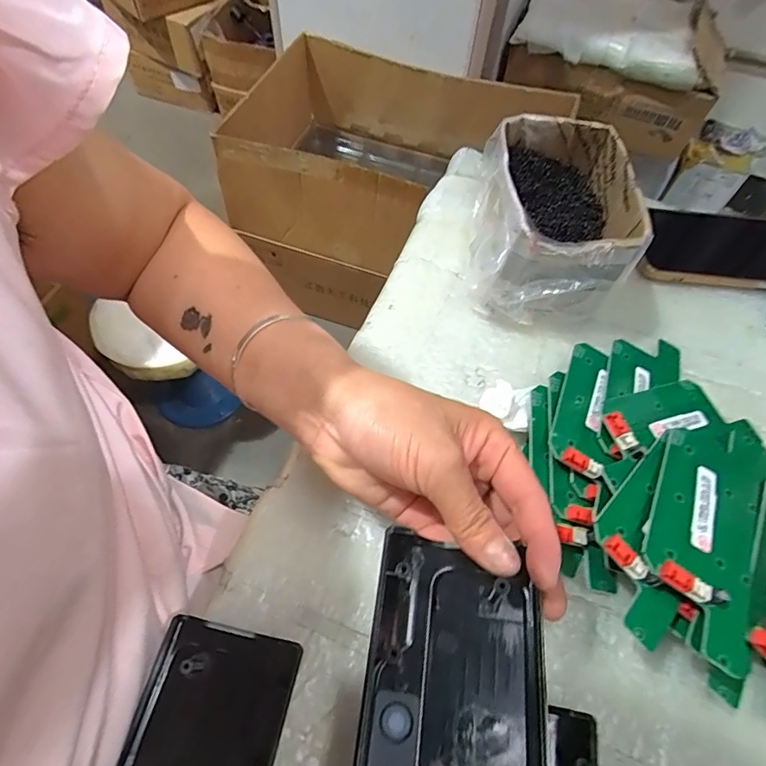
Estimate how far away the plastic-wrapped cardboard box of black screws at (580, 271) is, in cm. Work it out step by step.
Edge pixels: (560, 117), (560, 321)
Actual size ~ 15.1 cm
Apparent size = 321 - 117 = 204 px
Focal length ~ 490 px
Depth = focal length * actual size / apparent size = 490 * 15.1 / 204 = 36.3 cm
